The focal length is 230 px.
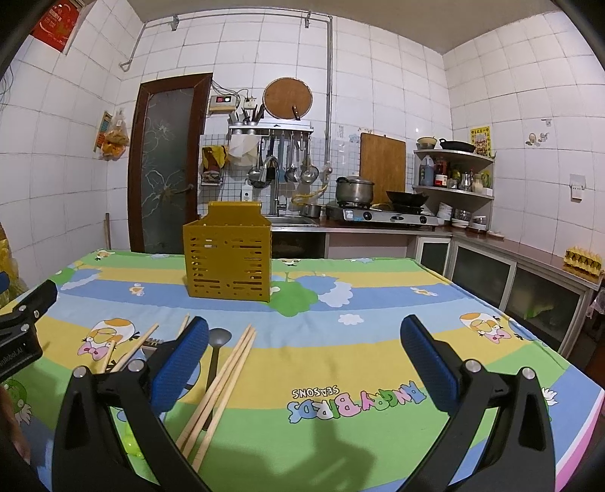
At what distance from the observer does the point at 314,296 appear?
424 millimetres

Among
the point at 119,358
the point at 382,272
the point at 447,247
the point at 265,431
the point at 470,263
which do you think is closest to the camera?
the point at 265,431

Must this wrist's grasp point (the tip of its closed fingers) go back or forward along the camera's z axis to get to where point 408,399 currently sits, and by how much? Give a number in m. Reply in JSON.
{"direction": "forward", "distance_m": 0.054}

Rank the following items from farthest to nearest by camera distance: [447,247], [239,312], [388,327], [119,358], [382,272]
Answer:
1. [447,247]
2. [382,272]
3. [239,312]
4. [388,327]
5. [119,358]

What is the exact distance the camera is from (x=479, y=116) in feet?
4.62

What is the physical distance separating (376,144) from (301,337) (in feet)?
5.84

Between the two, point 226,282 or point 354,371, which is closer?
point 354,371

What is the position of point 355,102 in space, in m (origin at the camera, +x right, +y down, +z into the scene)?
(0.421, -1.183, 1.591)

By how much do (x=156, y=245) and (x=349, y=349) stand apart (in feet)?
5.94

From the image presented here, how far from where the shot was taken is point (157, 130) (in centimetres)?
137.4

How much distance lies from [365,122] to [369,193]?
2.403ft

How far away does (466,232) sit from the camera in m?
1.48

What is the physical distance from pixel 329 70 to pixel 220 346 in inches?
79.24

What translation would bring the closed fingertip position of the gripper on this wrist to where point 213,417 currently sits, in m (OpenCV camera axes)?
(-0.082, 0.113, 0.027)

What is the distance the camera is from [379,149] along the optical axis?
169.8 centimetres

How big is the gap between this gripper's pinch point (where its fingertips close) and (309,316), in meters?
0.23

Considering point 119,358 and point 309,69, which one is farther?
point 309,69

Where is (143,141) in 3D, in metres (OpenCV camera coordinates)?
(-1.259, -0.837, 1.367)

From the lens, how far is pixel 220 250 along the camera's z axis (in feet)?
1.21

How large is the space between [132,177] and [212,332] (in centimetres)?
179.4

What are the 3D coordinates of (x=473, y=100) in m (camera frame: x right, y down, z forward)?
(1.602, -1.394, 1.414)

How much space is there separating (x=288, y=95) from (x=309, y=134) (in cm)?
36.3

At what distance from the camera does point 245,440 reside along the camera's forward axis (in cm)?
13.9

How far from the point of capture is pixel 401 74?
1586 mm

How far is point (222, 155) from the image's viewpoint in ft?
4.39

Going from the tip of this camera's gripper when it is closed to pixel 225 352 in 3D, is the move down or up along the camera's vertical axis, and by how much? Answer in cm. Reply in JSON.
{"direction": "down", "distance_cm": 8.9}

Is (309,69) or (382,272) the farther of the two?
(309,69)
